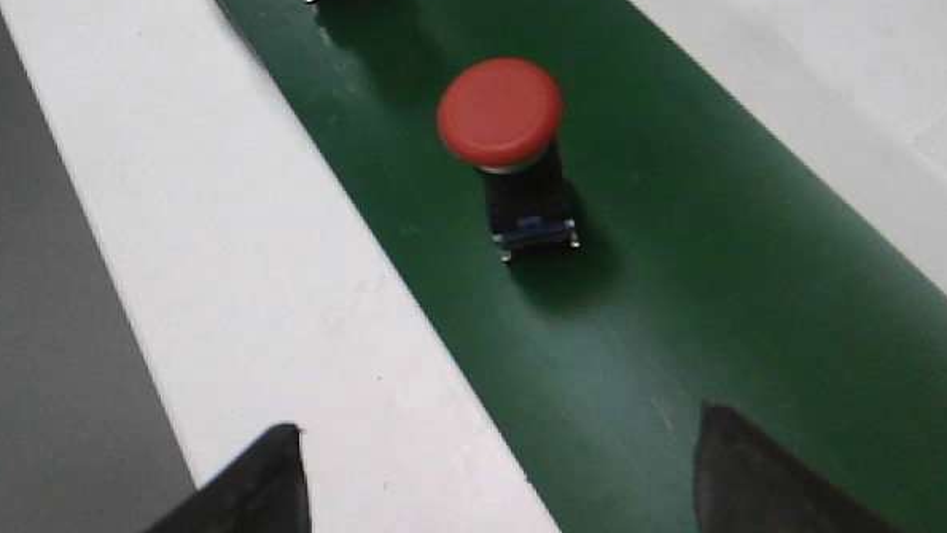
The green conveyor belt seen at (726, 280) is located 177 millimetres from the end effector's fingertips.
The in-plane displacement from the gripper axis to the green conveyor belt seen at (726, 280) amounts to 77 millimetres right and 31 millimetres down.
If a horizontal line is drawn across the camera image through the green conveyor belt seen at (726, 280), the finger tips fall below it.
